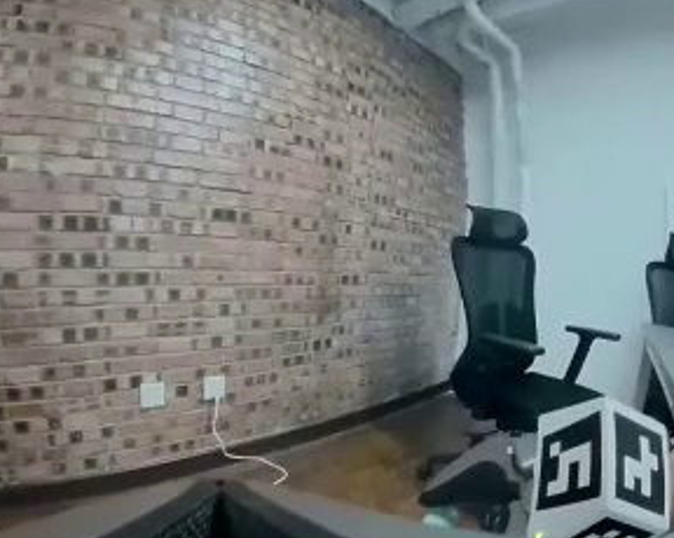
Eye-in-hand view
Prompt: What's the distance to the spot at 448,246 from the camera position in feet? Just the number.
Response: 8.3

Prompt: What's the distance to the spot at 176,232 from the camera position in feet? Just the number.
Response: 3.8

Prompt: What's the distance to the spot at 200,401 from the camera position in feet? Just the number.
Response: 4.0

